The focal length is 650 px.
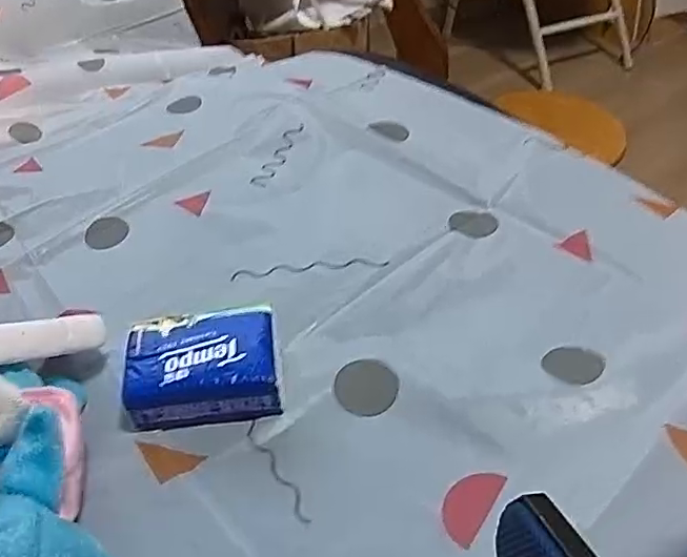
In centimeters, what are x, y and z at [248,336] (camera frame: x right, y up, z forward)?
(-4.4, -2.7, 30.0)

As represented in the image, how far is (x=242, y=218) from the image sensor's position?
41.0 cm

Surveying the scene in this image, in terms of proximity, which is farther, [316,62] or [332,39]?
[332,39]

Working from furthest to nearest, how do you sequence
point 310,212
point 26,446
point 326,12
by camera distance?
point 326,12 > point 310,212 > point 26,446

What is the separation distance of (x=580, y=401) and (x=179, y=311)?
219 mm

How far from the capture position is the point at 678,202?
122.6cm

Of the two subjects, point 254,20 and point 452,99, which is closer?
point 452,99

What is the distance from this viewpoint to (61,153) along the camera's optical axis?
19.37 inches

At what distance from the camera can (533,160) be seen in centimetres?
43.3

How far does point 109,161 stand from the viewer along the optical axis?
18.74 inches

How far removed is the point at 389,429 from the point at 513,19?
172.7 cm

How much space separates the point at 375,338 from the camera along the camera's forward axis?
0.328 m

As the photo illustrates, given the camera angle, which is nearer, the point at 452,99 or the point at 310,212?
the point at 310,212

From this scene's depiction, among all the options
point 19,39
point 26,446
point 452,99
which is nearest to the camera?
point 26,446

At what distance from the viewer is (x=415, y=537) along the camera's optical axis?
24.6 cm

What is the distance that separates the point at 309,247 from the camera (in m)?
0.382

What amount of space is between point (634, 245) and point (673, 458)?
5.81 inches

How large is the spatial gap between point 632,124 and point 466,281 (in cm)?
131.6

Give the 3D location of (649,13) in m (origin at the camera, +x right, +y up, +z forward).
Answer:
(0.941, 0.781, 1.664)

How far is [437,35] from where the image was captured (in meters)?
1.142

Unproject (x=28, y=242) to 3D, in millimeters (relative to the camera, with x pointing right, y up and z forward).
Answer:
(-217, 27, 411)

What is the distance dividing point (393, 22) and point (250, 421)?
3.051 ft

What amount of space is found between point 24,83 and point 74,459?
0.451 m
